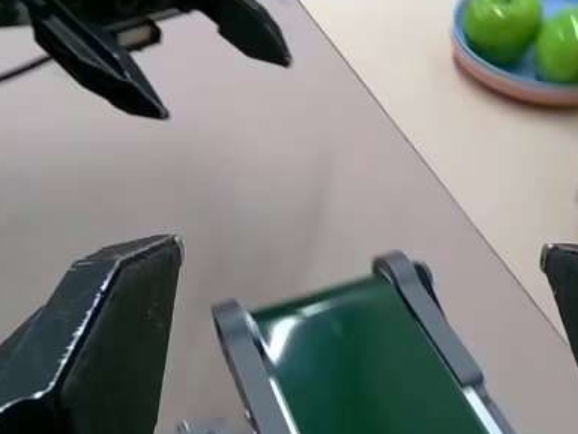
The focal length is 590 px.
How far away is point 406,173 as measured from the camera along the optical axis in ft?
1.576

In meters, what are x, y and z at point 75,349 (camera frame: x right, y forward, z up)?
(-0.022, 0.063, -0.014)

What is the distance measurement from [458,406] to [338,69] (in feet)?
1.240

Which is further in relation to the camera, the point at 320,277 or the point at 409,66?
the point at 409,66

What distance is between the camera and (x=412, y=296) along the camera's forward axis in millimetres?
309

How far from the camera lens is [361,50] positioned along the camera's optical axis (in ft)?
1.939

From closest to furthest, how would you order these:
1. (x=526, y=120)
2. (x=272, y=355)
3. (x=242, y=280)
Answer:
(x=272, y=355) → (x=242, y=280) → (x=526, y=120)

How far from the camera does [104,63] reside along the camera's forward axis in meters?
0.241

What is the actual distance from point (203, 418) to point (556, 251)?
0.276 meters

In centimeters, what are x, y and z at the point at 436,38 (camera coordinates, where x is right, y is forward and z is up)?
(15.4, 61.1, 18.6)

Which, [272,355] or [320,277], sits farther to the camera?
[320,277]

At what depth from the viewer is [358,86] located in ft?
1.830

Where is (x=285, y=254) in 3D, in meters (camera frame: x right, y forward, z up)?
(-0.002, 0.415, -0.026)

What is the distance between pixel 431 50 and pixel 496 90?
3.35 inches

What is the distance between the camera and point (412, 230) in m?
0.437

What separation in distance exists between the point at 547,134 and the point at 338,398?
347mm

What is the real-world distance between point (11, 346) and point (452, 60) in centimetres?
58.1

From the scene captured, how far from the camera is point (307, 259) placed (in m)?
0.413

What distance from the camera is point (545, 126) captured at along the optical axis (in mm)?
518

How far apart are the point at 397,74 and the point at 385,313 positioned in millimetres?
322

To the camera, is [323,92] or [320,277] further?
[323,92]

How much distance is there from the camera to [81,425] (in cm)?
6.2

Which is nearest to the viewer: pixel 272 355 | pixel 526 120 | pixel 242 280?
pixel 272 355
